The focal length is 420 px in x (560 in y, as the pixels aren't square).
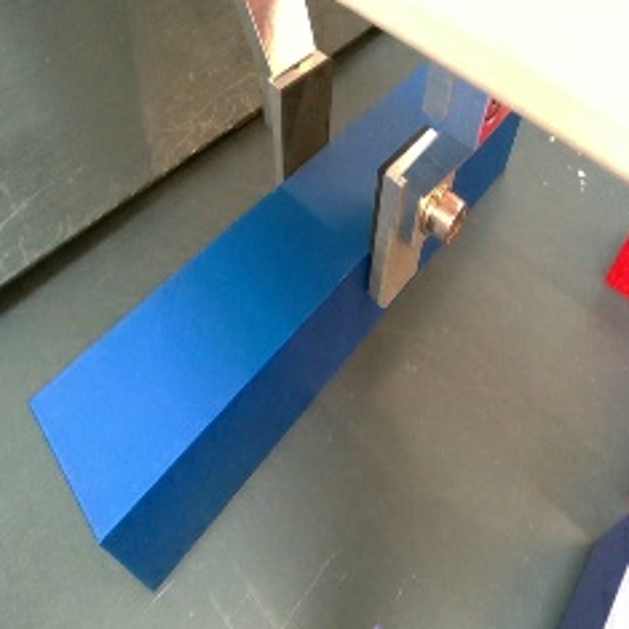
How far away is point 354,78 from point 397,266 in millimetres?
136

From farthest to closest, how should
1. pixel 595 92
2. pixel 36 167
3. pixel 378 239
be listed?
1. pixel 36 167
2. pixel 378 239
3. pixel 595 92

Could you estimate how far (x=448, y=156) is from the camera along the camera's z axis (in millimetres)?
129

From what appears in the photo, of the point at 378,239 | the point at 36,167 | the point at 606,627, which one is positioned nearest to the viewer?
the point at 606,627

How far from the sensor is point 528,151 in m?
0.21

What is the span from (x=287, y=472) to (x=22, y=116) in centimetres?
14.9

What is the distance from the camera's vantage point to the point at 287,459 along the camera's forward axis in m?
0.14

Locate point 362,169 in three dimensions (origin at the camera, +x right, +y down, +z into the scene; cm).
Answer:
(2.0, -4.4, 17.1)

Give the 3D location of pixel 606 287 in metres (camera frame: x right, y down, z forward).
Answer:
(0.117, -0.008, 0.165)

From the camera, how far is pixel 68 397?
0.12 metres

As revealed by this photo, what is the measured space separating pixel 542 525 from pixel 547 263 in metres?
0.09

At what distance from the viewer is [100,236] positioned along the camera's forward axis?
18.8 centimetres

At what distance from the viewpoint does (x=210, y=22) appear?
206 mm

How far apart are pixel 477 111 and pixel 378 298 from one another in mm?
60

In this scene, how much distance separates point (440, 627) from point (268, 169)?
0.532 ft

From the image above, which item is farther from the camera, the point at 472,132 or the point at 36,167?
the point at 36,167

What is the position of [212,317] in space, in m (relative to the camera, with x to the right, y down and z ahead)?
(-0.033, 0.001, 0.135)

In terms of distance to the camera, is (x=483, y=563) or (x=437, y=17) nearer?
(x=437, y=17)

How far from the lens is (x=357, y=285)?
0.15 m

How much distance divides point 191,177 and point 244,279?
0.09m

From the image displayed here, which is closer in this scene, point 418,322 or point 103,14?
point 418,322

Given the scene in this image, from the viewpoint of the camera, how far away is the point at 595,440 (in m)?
0.14

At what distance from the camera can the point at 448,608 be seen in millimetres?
113
